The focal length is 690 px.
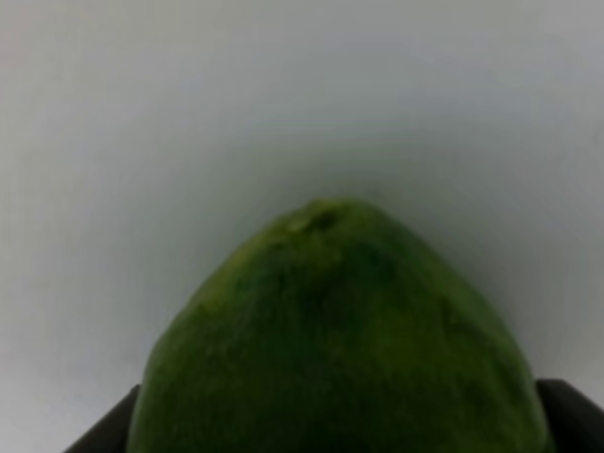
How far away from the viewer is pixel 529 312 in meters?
0.121

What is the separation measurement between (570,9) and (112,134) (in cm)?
7.5

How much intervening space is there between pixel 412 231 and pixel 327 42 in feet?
0.111

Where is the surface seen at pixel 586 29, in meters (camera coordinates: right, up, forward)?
(0.044, 0.031, 0.108)

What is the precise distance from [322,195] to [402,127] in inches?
0.69

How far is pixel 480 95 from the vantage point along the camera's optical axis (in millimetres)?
112

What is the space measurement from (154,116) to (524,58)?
6.0 cm

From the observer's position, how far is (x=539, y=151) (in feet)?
0.374

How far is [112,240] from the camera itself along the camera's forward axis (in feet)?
0.394

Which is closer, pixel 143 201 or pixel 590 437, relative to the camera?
pixel 590 437

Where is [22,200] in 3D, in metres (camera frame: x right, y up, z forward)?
(-0.047, 0.004, 0.119)

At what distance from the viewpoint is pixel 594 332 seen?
4.79 inches

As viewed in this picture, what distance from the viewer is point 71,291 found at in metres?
0.123

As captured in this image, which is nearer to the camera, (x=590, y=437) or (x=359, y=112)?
(x=590, y=437)

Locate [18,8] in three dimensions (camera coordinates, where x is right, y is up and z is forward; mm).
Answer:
(-44, 34, 111)

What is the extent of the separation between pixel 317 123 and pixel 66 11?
1.68 inches

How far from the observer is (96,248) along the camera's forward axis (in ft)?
0.396

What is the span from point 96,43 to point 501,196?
0.070m

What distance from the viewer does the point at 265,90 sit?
0.113 m

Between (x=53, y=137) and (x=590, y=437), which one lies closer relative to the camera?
(x=590, y=437)

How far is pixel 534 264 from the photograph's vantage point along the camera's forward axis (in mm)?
119
